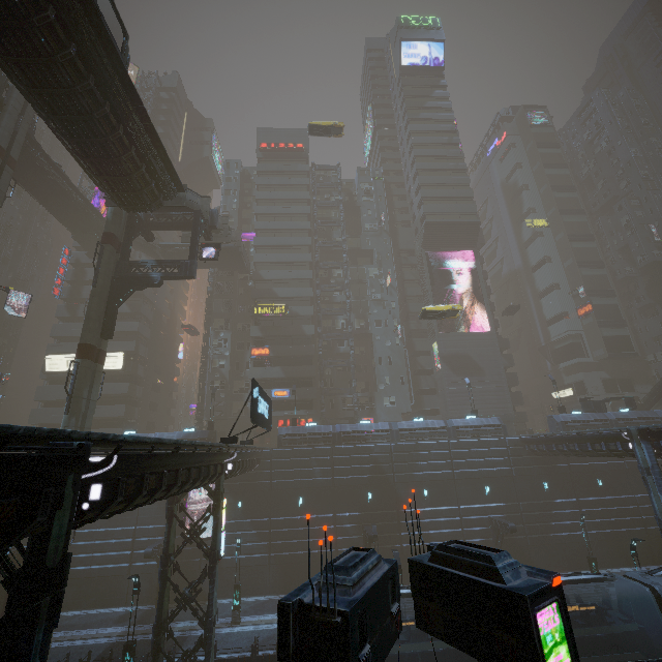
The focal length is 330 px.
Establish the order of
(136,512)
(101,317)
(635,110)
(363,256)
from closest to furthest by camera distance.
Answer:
(101,317) → (136,512) → (363,256) → (635,110)

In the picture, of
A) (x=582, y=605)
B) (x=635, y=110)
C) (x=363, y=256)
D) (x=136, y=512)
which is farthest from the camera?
(x=635, y=110)

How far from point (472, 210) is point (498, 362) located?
25.1 meters

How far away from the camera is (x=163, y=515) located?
30.4 metres

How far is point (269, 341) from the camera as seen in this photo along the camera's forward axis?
153 feet

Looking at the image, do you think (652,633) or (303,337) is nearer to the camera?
(652,633)

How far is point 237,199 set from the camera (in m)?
56.2

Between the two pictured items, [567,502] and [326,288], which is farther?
[326,288]

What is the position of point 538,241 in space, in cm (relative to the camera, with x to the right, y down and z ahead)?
(4233, -1826, 6756)

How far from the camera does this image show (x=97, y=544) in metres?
29.2

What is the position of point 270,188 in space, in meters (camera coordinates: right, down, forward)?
(-10.23, -24.04, 55.94)

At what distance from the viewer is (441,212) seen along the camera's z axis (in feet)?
177

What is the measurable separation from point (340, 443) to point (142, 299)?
126 feet

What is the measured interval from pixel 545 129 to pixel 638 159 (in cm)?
1925

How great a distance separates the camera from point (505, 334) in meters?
79.9

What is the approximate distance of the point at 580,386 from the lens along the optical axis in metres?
58.3

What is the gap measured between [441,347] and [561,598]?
45.2m

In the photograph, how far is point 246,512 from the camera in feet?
101

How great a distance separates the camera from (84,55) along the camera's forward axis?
49.9 ft

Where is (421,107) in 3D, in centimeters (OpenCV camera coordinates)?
(1696, -4197, 6203)

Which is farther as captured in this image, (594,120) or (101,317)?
(594,120)

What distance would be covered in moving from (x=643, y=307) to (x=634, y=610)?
74.1 m

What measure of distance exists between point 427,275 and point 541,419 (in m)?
41.7
